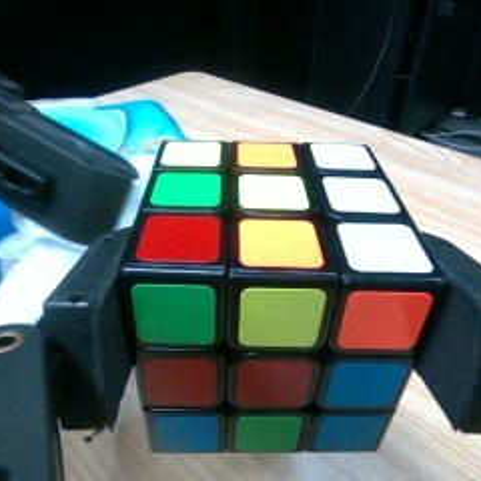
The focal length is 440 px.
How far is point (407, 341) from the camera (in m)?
0.073
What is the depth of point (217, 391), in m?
0.080
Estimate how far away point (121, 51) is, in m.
1.115
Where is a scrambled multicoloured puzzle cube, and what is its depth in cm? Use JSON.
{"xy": [281, 285], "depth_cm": 6.6}
